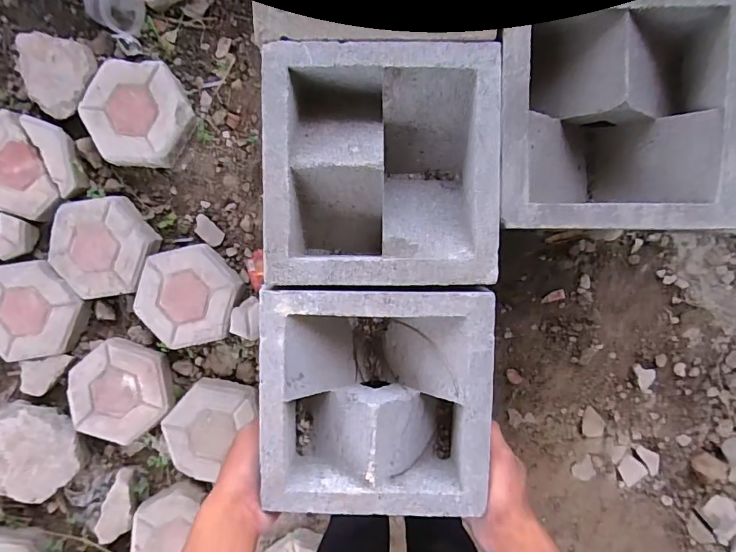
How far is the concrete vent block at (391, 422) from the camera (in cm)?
42.6
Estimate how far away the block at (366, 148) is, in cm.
41.4
